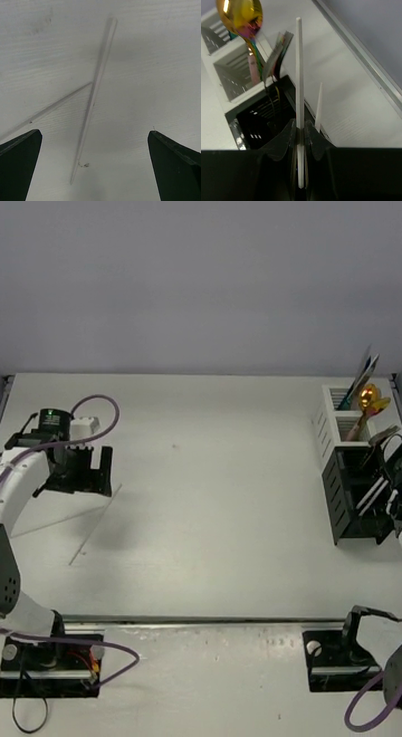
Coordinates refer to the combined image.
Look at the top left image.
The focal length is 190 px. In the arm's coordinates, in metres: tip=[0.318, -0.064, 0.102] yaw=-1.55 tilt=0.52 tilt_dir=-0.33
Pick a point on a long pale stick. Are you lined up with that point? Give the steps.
Long pale stick: pixel (93, 91)
Spot straight below the gripper: (83, 100)
Error right in the image ≈ 0.012 m
Error up in the image ≈ 0.011 m
Image right, in the arm's axes = (cos(yaw), sin(yaw)) = (cos(-1.55), sin(-1.55)) = (0.021, -1.000)
Image up, in the arm's axes = (-sin(yaw), cos(yaw)) = (1.000, 0.021)
Move = error right × image right + error up × image up = 0.012 × (0.021, -1.000) + 0.011 × (1.000, 0.021) = (0.011, -0.012) m
New position = tip + move = (0.318, -0.064) + (0.011, -0.012) = (0.329, -0.076) m
Distance to move = √(0.011² + (-0.012)²) = 0.016 m
Lined up (within 0.02 m)? 0.016 < 0.02, so yes
